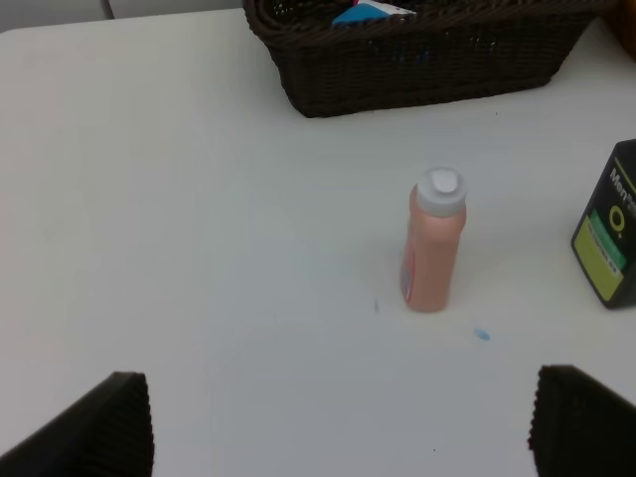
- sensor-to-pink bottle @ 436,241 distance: 35.7cm.
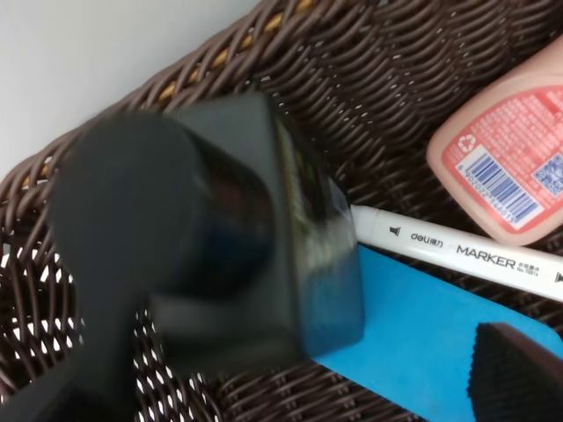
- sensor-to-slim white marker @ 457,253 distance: 20.6cm.
